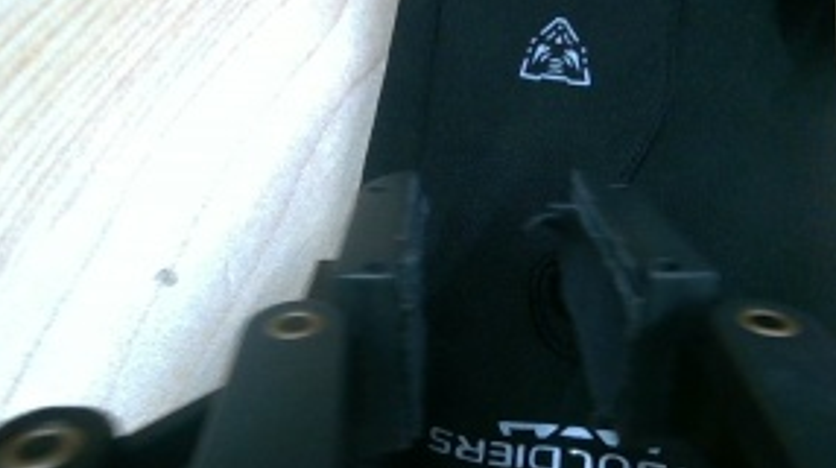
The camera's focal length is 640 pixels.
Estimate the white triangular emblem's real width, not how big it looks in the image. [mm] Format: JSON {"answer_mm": 14}
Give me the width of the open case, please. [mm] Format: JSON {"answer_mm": null}
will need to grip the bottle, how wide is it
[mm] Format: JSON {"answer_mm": null}
